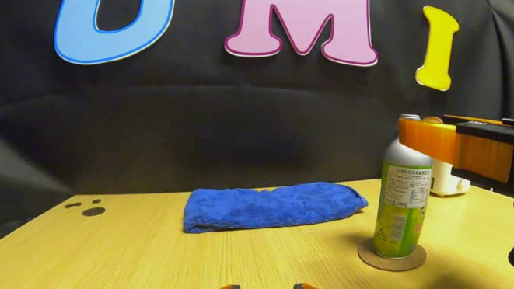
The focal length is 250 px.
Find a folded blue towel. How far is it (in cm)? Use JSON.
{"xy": [272, 207], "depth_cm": 43.3}
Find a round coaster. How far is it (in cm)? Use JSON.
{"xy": [390, 257], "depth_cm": 26.8}
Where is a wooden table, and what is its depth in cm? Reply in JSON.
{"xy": [98, 262], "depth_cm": 26.0}
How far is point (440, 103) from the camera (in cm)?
58.6
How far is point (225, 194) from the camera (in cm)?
50.2
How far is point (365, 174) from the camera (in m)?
0.65
